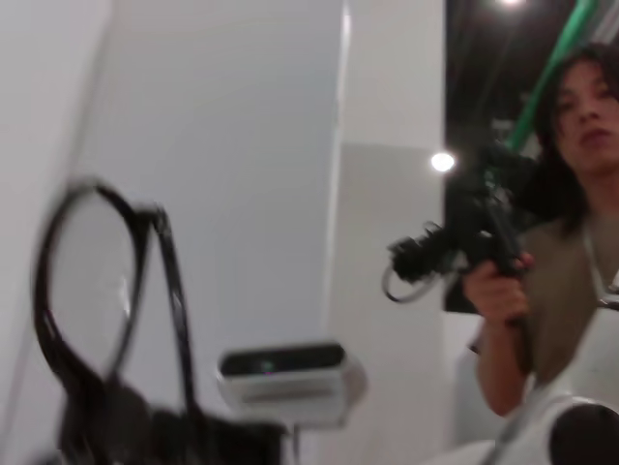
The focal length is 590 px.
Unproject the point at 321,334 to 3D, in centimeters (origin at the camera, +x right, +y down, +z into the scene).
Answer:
(2.5, 13.4, 79.0)

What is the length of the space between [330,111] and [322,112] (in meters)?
0.012

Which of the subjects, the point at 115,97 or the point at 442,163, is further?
the point at 442,163

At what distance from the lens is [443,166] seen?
6.576ft

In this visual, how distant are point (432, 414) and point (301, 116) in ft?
3.907

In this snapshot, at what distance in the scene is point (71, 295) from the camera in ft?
2.667

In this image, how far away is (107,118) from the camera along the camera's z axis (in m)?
0.900

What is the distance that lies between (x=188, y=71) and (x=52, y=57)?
19.8 centimetres

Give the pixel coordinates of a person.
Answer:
[570, 194]

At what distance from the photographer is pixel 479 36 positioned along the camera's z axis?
12.163ft

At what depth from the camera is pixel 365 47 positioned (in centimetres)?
215.1

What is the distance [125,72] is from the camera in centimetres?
92.7

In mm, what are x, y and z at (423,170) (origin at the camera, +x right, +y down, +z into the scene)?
(407, -221, 2003)

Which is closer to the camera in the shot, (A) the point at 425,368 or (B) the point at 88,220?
(B) the point at 88,220

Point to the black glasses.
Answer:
(172, 291)

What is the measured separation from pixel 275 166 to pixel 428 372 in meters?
1.154

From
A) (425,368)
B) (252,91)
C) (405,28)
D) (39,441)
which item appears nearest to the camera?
(39,441)

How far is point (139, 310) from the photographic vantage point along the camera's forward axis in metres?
0.801

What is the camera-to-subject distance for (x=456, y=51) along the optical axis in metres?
3.772
